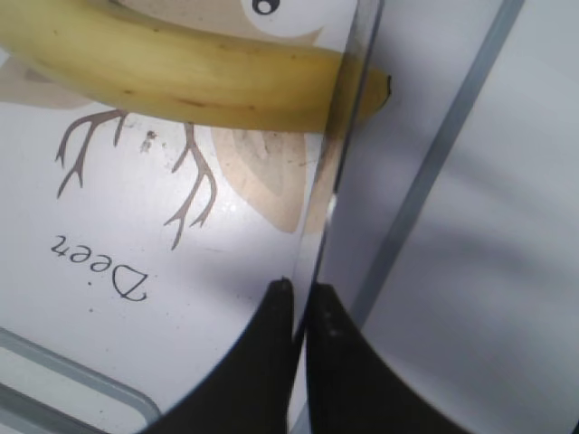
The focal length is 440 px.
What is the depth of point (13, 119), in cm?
19.6
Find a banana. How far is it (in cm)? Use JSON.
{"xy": [136, 62], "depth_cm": 15.1}
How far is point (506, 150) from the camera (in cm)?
19.4
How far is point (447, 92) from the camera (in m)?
0.191
